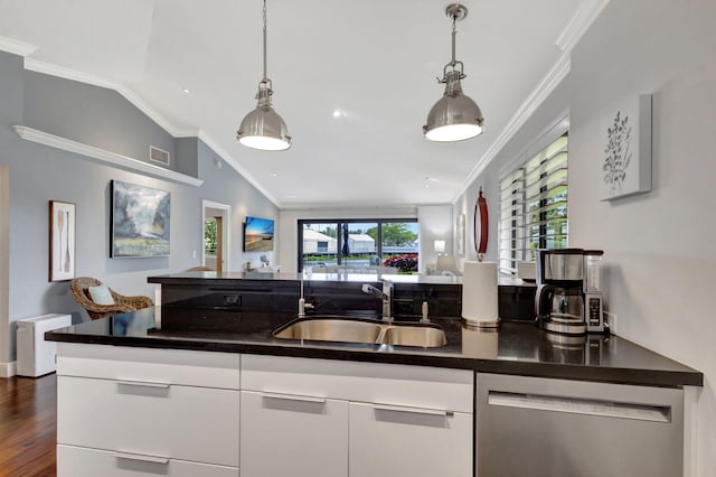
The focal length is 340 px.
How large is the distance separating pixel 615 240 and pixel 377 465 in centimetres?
129

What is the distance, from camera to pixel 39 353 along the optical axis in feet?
10.3

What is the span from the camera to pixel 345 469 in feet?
3.77

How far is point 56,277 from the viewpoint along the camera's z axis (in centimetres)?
350

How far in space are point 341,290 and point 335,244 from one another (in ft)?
25.7

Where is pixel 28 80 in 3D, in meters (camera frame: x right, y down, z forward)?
(-3.38, -1.62, 3.44)

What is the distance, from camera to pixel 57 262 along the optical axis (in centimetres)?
350

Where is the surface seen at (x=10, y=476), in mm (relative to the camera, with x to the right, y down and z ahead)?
(-1894, 1296, 1831)

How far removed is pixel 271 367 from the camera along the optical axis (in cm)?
121

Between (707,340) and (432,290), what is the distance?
99cm

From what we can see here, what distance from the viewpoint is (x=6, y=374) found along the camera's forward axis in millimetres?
3162

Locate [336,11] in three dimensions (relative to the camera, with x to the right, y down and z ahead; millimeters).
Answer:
(-148, -1542, 2285)

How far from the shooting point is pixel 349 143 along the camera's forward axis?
517cm

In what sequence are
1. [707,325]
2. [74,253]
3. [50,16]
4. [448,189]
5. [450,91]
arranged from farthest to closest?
[448,189] → [74,253] → [50,16] → [450,91] → [707,325]

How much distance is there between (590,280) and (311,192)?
7.08 m

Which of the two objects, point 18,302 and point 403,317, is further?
point 18,302

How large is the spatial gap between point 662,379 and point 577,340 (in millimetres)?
329

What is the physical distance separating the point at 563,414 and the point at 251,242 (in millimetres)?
7099

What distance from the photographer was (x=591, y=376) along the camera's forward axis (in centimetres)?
100

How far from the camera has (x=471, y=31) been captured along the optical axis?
216 cm

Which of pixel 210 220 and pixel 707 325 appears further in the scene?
pixel 210 220

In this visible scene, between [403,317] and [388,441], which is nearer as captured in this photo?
[388,441]

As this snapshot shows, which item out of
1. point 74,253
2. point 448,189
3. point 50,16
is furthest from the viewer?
point 448,189
